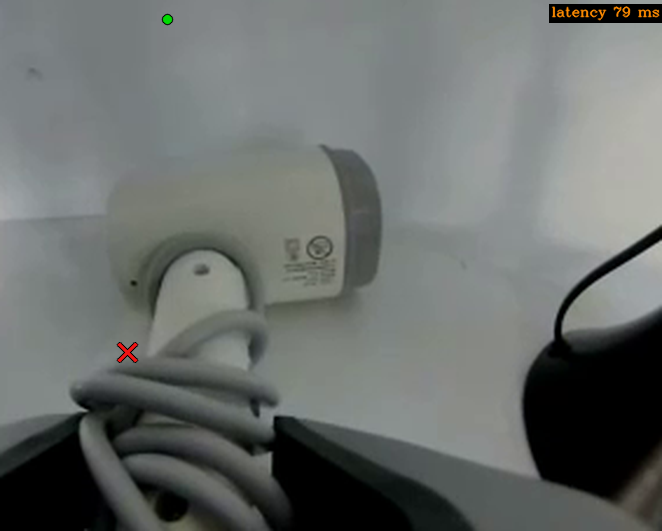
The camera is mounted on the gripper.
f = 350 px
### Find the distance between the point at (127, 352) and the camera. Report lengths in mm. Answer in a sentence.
That's 150 mm.

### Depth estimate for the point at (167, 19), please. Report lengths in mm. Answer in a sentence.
It's about 161 mm away.

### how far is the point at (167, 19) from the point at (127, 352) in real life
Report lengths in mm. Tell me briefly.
Looks like 191 mm.

